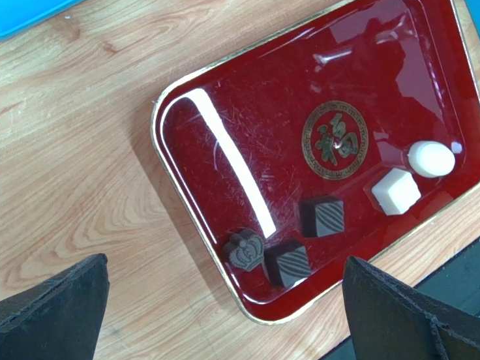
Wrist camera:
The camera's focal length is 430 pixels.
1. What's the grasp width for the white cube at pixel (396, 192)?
Approx. 3.0 centimetres.
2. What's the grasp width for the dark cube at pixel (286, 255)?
Approx. 2.8 centimetres.
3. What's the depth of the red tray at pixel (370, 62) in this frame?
Approx. 30.1 centimetres.
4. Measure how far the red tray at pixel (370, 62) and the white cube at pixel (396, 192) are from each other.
Approx. 9.5 centimetres.
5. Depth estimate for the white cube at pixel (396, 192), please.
Approx. 30.3 centimetres.
